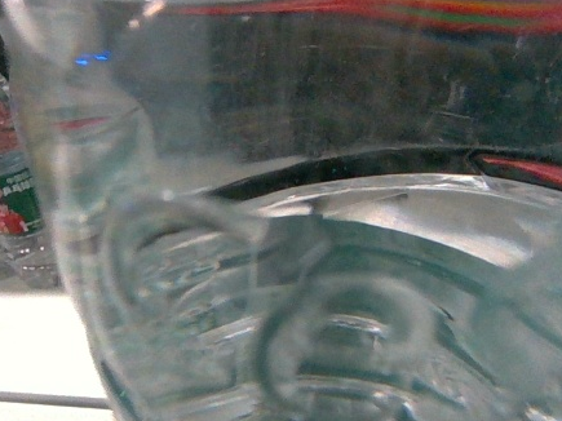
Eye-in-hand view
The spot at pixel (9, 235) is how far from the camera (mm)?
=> ~433 mm.
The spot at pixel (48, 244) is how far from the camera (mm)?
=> ~444 mm.
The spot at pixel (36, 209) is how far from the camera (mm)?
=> ~429 mm.
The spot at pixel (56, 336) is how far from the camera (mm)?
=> ~409 mm.
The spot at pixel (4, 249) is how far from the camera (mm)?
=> ~451 mm.
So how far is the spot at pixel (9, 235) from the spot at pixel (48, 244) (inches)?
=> ~1.2 in.
